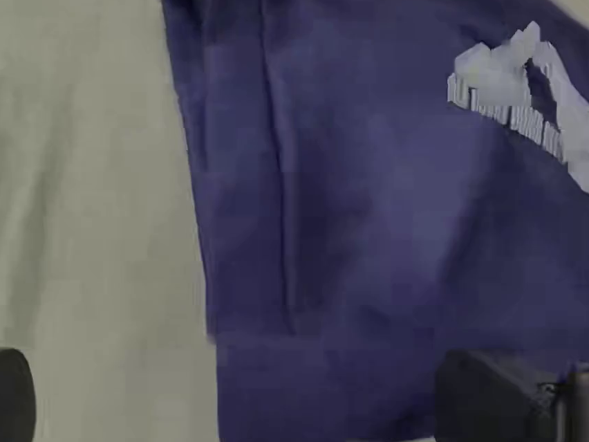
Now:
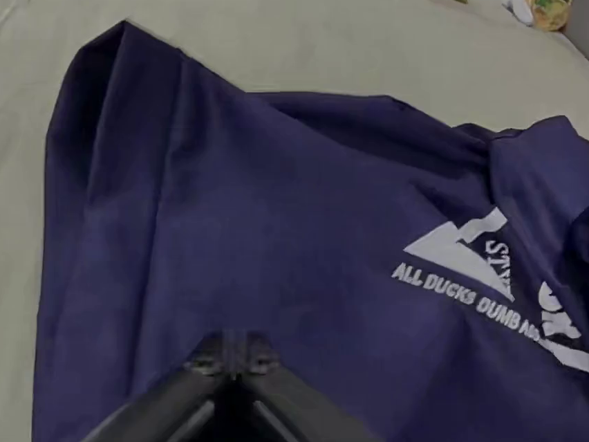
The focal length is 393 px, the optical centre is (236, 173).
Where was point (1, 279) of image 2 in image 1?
[137, 106]
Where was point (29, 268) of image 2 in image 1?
[162, 95]
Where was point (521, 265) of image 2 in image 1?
[537, 93]
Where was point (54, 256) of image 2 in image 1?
[185, 82]
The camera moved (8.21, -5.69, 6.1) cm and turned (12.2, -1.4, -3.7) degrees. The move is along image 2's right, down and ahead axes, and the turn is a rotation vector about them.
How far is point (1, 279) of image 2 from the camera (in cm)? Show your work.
In image 1: (137, 106)
Lens distortion: too large to triangulate
Depth: about 20.5 cm
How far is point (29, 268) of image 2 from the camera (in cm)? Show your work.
In image 1: (162, 95)
Lens distortion: too large to triangulate
Depth: about 21.3 cm
